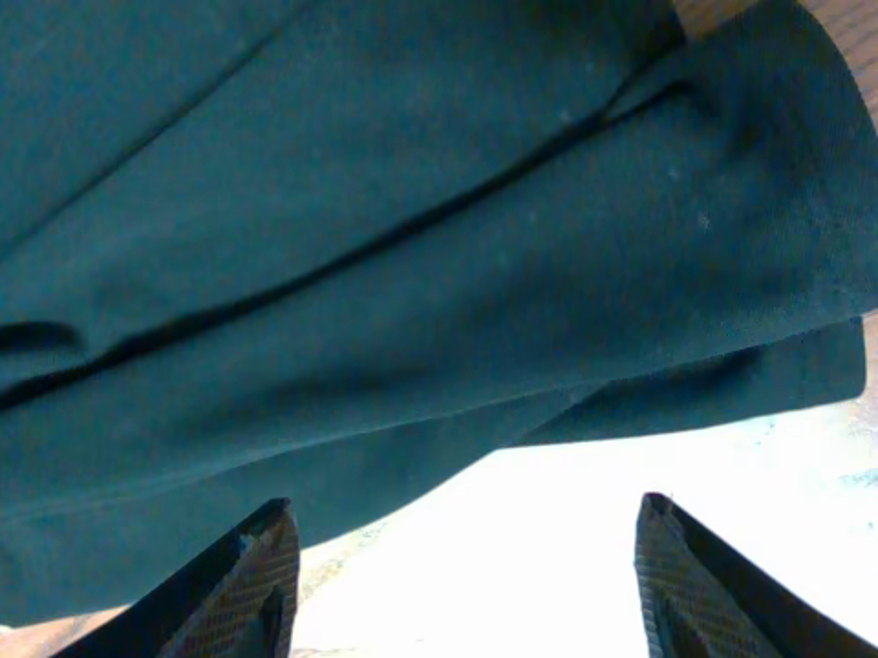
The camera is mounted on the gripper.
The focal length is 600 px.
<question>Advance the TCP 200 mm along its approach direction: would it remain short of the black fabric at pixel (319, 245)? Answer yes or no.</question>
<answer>No.</answer>
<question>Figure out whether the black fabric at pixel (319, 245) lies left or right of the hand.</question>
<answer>Left.</answer>
